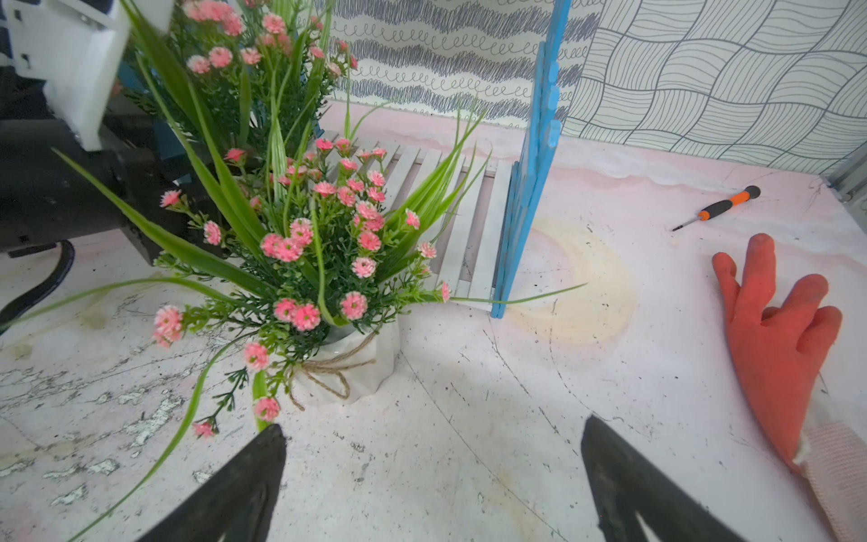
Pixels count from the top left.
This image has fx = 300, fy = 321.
right shift needed to reach the small screwdriver at column 715, row 209? (yes/no)
yes
What's the remaining forward stroke to the orange glove at column 781, row 341? Use mm. Leave out the unit.
130
lateral delta fingertips to the orange glove at column 781, row 341
Use mm. Leave out the unit. Count right as positive.
278
